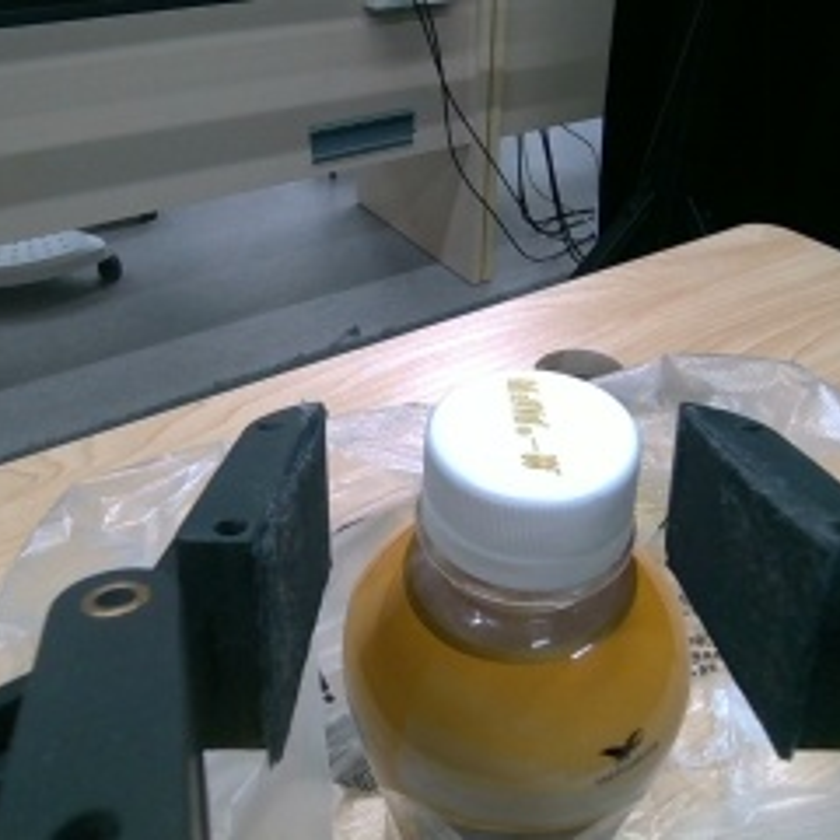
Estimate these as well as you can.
- As seen in the frame, should the bottle be carried up or down to reach the ribbed white screw cap at (530, 432)?
- Up.
- Is the ribbed white screw cap at (530, 432) narrow enough to fit between gripper fingers opened all the way to 0.017 metres?
- Nope.
